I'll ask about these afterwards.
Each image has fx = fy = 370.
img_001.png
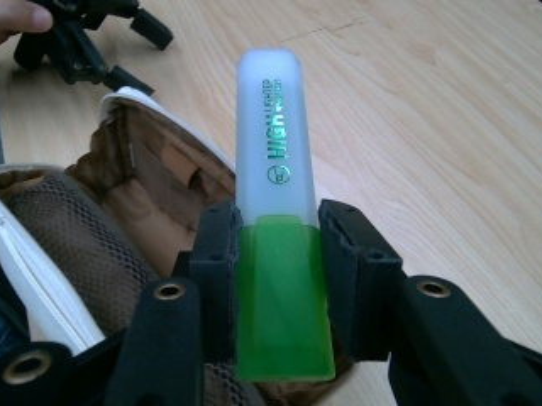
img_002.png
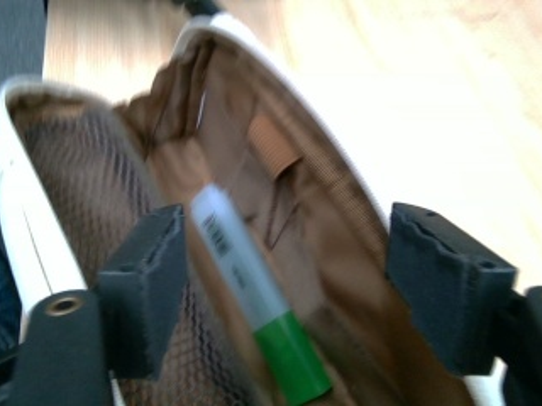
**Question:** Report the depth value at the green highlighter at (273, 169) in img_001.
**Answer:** Around 10.0 cm

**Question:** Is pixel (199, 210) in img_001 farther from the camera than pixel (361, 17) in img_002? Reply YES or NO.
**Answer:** NO

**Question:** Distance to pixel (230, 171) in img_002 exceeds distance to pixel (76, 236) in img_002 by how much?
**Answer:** Around 6.4 cm

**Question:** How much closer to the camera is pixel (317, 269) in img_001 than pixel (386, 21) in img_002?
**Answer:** 23.0 cm

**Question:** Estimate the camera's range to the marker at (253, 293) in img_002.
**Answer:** Around 18.8 cm

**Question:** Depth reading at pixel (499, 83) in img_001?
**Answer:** Around 37.7 cm

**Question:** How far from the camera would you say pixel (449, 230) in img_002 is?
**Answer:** Around 8.2 cm

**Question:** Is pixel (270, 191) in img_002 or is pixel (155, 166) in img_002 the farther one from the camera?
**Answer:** Pixel (155, 166) in img_002

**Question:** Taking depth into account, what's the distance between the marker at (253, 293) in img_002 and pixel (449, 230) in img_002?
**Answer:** Around 12.4 cm

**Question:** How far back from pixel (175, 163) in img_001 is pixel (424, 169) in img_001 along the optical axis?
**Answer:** Around 11.1 cm

